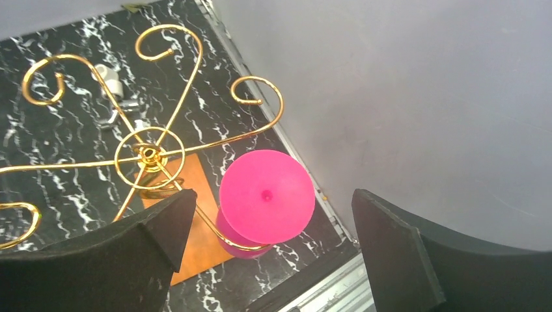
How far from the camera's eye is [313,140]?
545mm

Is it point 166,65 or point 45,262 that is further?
point 166,65

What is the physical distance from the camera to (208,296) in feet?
1.627

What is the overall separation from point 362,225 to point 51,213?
22.40 inches

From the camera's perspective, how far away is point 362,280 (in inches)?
21.04

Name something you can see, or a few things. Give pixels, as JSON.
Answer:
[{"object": "gold wire rack", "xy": [150, 153]}, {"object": "pink wine glass", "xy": [267, 195]}]

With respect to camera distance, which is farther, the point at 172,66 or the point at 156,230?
the point at 172,66

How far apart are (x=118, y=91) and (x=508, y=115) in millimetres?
608

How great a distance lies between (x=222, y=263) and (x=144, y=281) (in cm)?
45.4

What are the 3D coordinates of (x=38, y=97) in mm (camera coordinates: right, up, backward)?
(-471, 121, -552)

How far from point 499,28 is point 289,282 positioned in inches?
19.05

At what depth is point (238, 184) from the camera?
0.224 meters

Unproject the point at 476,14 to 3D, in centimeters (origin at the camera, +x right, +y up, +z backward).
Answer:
(15.2, 10.9, -21.1)

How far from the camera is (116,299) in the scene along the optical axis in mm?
77

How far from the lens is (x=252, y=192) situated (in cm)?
22.4

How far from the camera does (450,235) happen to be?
8.3 centimetres

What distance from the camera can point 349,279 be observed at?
0.551 meters

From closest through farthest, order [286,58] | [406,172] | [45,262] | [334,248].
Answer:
[45,262] < [406,172] < [286,58] < [334,248]
